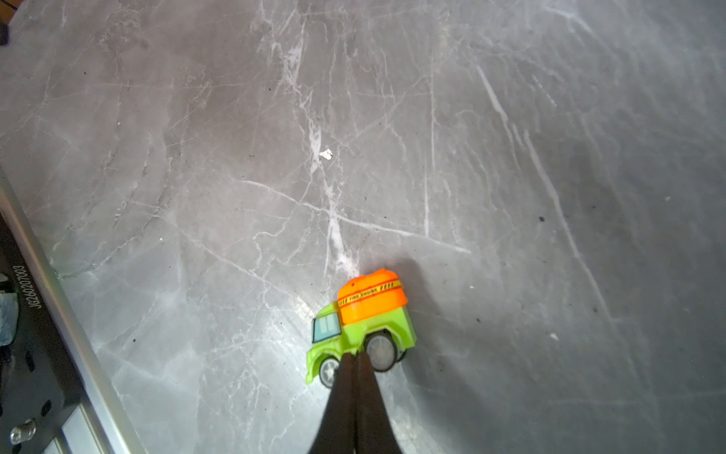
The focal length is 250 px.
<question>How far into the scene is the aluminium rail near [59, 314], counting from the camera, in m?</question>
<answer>Around 0.187 metres.</answer>
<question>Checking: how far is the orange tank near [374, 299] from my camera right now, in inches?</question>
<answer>Around 4.1 inches.</answer>
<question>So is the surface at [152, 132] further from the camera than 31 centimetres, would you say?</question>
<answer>Nope.</answer>
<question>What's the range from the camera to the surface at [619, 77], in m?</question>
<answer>Around 0.116 metres.</answer>
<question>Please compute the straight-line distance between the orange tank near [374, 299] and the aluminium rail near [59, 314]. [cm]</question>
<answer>Around 24.3 centimetres.</answer>
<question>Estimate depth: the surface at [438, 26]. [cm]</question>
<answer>Around 14.3 centimetres.</answer>
